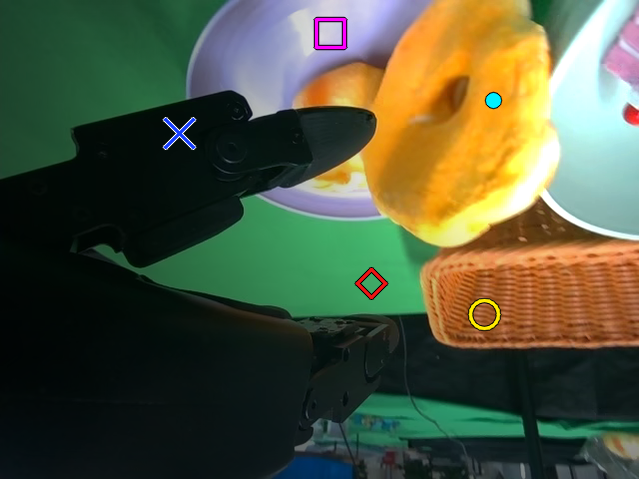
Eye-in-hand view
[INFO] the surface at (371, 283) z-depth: 47 centimetres
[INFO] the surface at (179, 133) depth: 8 centimetres
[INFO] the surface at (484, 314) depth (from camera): 40 centimetres
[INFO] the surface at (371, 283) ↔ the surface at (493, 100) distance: 34 centimetres
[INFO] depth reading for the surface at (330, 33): 22 centimetres
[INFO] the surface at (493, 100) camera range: 14 centimetres
